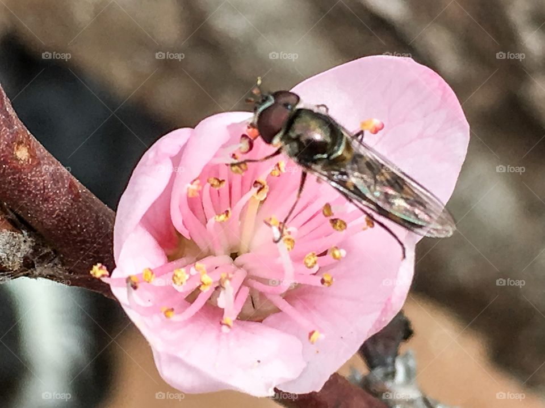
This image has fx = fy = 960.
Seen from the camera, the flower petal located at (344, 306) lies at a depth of 4.4 centimetres.
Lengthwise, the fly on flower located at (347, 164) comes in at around 1.1 centimetres.
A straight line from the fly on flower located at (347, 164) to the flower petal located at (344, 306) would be 0.7 centimetres long.
